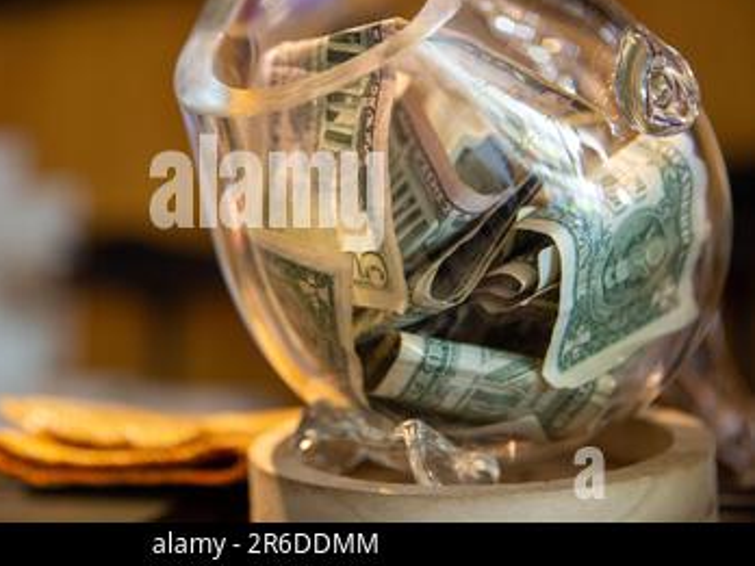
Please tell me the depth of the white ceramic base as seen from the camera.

Approximately 614 mm.

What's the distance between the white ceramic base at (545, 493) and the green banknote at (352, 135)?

Approximately 156 mm.

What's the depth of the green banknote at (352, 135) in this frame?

Approximately 636 mm.

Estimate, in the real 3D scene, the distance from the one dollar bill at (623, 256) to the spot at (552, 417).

Approximately 72 mm.

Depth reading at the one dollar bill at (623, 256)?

Approximately 646 mm.

